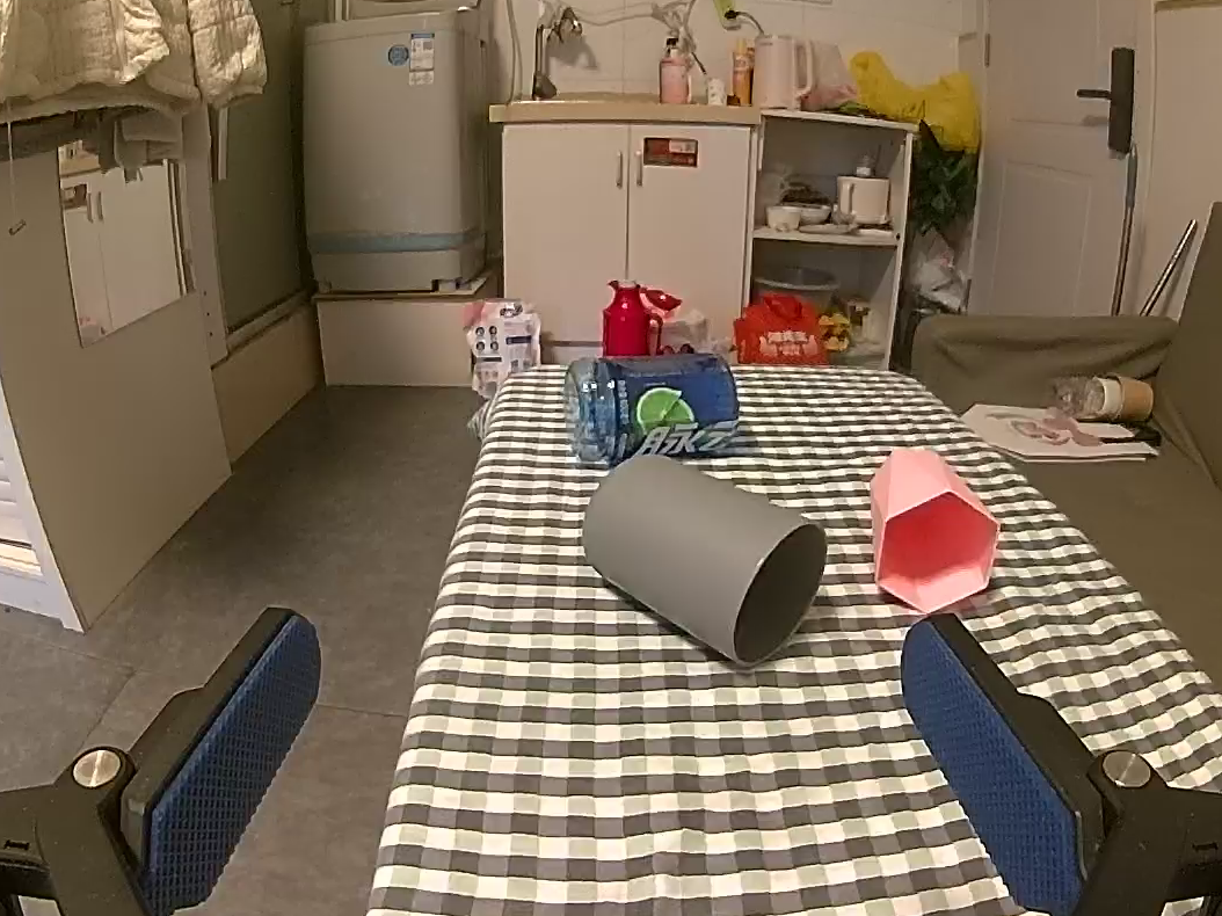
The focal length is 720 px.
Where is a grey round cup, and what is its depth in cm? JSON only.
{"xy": [727, 565], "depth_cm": 28.3}
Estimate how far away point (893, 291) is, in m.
2.056
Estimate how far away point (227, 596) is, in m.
1.098
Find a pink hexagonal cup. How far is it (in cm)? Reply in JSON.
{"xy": [933, 533], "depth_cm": 34.1}
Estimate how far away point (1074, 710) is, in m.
0.254
